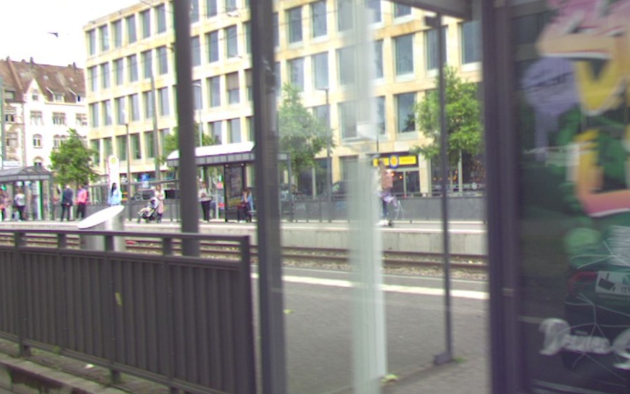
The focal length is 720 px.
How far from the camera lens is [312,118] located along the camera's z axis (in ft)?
148

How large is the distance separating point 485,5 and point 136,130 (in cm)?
7215

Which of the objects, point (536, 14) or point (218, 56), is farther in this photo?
point (218, 56)

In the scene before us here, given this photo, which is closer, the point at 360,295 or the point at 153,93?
the point at 360,295

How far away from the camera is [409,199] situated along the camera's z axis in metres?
22.6

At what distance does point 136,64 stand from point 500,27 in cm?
7235

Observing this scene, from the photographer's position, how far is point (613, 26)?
2.21m

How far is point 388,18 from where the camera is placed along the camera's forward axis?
299cm

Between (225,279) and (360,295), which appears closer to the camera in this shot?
(360,295)

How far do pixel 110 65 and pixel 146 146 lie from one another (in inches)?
397

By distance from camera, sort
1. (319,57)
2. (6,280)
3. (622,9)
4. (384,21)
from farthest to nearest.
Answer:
(319,57), (6,280), (384,21), (622,9)

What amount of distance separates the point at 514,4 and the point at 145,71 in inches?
2841

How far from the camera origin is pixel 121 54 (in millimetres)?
73847

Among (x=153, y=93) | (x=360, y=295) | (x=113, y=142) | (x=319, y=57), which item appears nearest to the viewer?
(x=360, y=295)

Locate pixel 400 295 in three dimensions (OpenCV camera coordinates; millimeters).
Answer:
(859, 966, 7134)

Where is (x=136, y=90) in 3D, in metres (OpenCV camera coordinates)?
(-16.96, -10.00, 71.93)

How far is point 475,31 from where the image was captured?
2.49 m

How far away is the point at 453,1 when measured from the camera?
2517 millimetres

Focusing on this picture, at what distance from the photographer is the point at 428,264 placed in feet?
48.9

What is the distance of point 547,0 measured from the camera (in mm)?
2351

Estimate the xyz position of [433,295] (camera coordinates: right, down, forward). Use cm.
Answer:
(119, 96, 711)

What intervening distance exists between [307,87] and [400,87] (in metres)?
9.17

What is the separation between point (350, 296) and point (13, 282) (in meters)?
3.16
